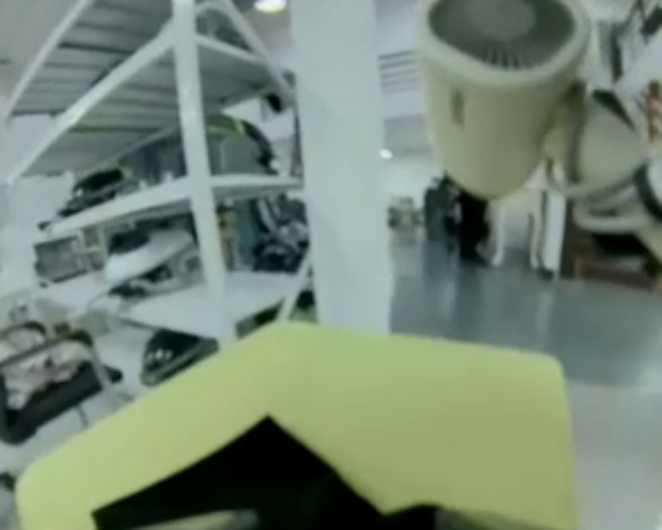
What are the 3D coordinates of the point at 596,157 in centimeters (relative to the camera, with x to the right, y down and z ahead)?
(11.0, -5.1, 12.3)

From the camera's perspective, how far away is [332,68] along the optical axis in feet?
3.78

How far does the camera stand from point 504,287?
243.2 centimetres

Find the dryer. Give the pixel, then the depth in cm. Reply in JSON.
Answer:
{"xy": [508, 79], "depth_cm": 11.5}

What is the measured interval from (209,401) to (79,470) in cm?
21.6

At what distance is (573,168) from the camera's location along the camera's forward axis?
134 millimetres

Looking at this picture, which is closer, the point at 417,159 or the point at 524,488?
the point at 524,488

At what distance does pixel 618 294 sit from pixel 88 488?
310.1 centimetres

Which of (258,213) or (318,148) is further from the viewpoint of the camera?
(258,213)

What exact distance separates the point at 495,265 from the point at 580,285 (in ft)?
2.79

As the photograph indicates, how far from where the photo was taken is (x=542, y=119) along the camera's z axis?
0.13m

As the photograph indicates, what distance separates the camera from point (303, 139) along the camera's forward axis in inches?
48.52

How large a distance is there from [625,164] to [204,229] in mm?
944

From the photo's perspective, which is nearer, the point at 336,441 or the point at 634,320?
the point at 336,441

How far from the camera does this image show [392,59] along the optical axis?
632.0 cm

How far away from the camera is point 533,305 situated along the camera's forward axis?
2.04 meters

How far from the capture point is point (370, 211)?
50.31 inches

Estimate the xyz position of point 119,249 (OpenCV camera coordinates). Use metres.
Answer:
(-0.932, -0.104, 1.396)
